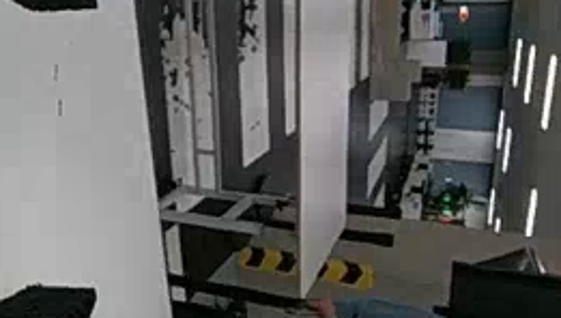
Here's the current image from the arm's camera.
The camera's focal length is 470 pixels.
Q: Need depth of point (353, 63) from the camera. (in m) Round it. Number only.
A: 5.4
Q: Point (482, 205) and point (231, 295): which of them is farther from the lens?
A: point (482, 205)
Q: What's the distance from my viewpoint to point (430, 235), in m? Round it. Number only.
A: 2.9
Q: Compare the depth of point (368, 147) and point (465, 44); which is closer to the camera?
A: point (368, 147)
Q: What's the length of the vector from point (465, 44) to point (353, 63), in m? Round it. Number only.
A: 6.3
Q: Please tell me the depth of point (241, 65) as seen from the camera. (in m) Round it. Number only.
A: 2.6
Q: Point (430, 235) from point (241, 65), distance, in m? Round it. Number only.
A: 1.5
